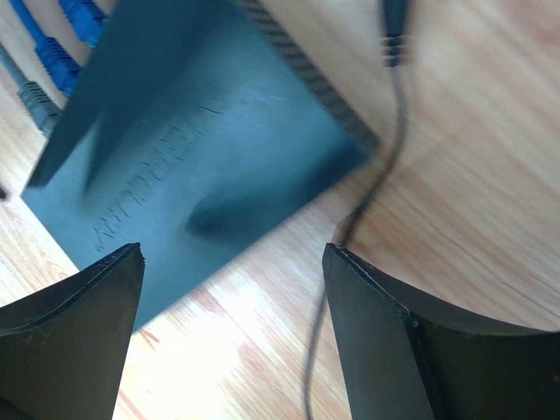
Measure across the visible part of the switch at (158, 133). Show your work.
Real size ~ 9.8 cm
Endpoints: (90, 55), (254, 243)
Size in the image = sqrt((254 - 90)**2 + (243 - 55)**2) = 249 px
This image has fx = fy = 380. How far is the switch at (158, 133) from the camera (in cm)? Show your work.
Depth = focal length * real size / size in the image = 380 * 9.8 / 249 = 15.0 cm
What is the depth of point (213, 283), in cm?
19.6
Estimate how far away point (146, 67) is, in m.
0.14
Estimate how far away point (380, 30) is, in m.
0.12
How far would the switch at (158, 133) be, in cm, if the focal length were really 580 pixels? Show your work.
Depth = focal length * real size / size in the image = 580 * 9.8 / 249 = 22.8 cm
